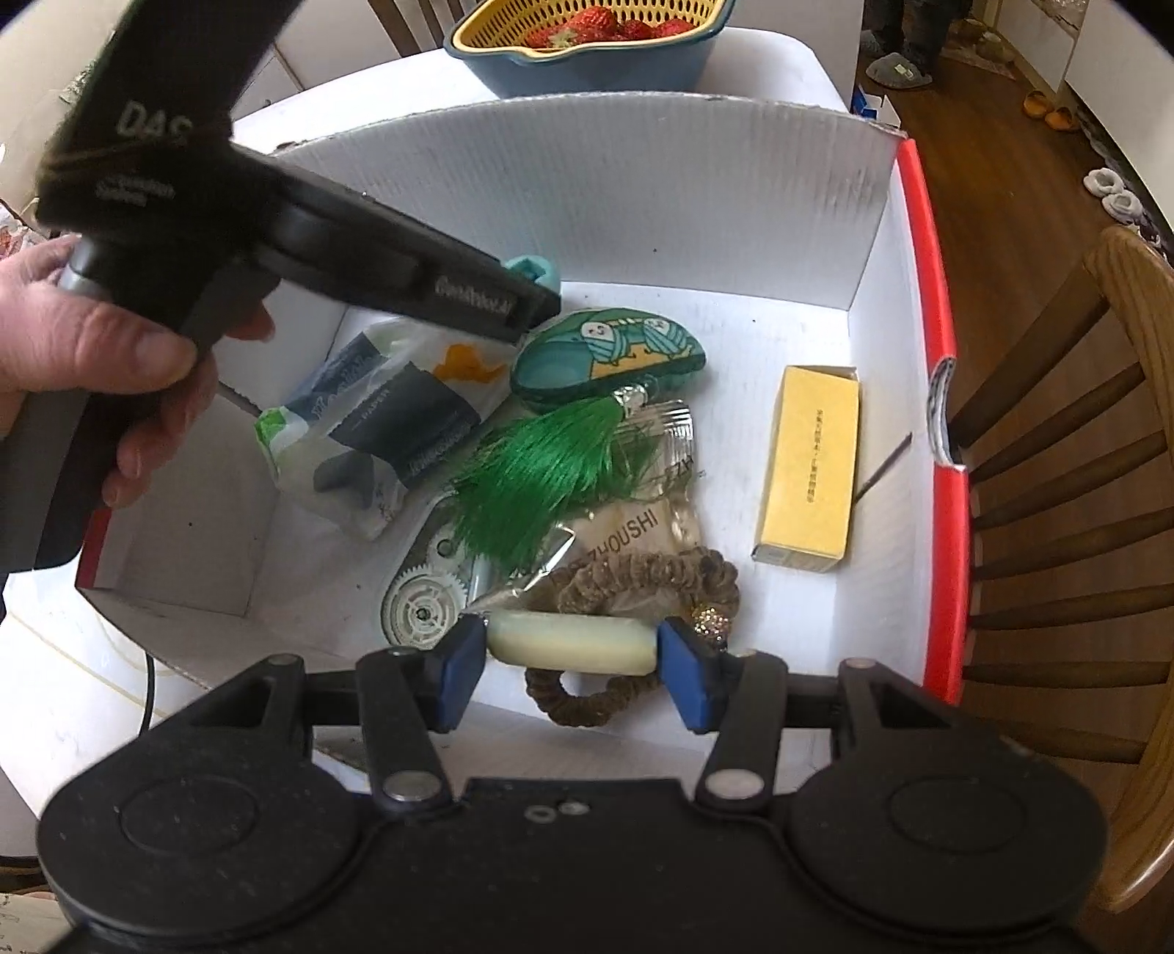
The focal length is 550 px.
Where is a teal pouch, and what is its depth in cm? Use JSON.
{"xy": [593, 352], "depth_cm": 18.1}
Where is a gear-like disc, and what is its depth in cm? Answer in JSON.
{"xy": [425, 601], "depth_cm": 20.7}
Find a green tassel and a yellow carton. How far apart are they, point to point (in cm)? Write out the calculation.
Green tassel: pixel (544, 468), depth ≈ 17.9 cm
Yellow carton: pixel (805, 514), depth ≈ 17.5 cm
Gap in the image plane ≈ 8.9 cm
Depth gap = 17.9 - 17.5 = 0.4 cm
Distance = √(gap in the image plane² + depth gap²) = √(8.9² + 0.4²) = 8.9 cm
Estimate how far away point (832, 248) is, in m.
0.184
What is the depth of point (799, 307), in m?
0.220
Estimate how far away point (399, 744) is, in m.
0.066
